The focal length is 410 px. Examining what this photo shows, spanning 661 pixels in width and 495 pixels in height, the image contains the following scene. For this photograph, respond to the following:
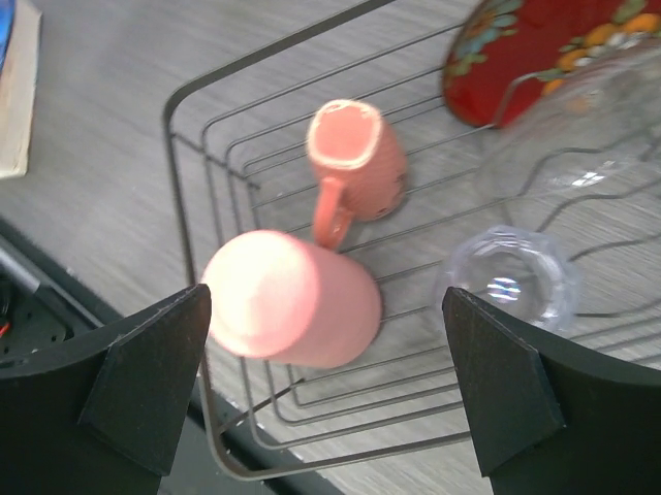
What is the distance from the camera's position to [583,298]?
0.291m

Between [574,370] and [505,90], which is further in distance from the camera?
[505,90]

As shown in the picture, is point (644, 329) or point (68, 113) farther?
point (68, 113)

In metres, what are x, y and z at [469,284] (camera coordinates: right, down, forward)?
(0.071, 0.019, 0.209)

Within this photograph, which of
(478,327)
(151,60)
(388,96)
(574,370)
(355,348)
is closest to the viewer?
(574,370)

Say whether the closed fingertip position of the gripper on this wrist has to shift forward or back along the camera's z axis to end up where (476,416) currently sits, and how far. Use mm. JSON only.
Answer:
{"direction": "back", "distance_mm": 34}

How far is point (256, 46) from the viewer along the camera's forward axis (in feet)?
1.318

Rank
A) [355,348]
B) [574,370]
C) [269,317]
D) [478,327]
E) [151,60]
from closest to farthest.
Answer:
1. [574,370]
2. [478,327]
3. [269,317]
4. [355,348]
5. [151,60]

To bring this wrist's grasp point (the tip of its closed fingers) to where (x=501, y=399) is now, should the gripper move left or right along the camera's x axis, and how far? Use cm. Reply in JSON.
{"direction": "right", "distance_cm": 4.5}

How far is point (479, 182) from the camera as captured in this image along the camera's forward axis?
12.75 inches

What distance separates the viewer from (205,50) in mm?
416

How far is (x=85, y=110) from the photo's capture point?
0.441 m

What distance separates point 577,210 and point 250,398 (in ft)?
0.894

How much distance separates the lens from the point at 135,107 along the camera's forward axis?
0.424 m

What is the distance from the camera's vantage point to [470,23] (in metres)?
0.220

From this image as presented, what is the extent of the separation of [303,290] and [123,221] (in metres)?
0.295

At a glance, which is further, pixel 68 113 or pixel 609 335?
pixel 68 113

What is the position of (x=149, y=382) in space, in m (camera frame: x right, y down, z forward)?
(-0.046, 0.034, 0.100)

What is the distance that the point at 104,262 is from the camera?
15.60 inches

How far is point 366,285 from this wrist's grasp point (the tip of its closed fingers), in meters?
0.130

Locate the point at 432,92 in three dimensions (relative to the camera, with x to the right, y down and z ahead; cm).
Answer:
(8.7, -13.4, 34.8)

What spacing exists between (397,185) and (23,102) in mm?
445

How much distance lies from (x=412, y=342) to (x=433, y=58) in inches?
9.68

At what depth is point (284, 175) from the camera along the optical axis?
0.367 meters

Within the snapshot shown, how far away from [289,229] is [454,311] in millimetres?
235

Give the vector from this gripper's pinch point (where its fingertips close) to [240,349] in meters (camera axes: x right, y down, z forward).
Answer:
(-0.039, 0.029, 0.035)

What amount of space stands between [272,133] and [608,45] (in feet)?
0.876
